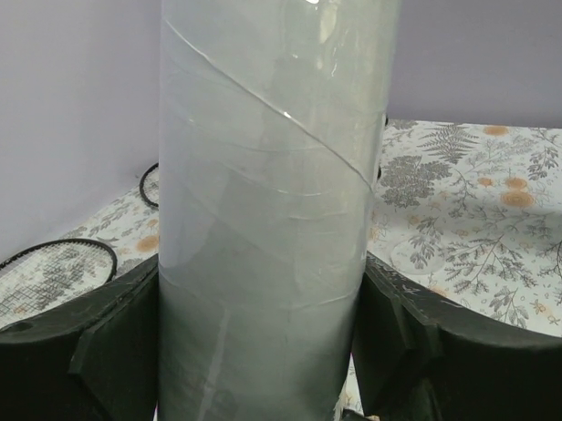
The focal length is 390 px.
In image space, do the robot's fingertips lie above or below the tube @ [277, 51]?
below
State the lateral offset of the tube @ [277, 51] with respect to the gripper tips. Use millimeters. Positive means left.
-4
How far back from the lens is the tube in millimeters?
78
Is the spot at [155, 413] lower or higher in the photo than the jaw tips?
lower
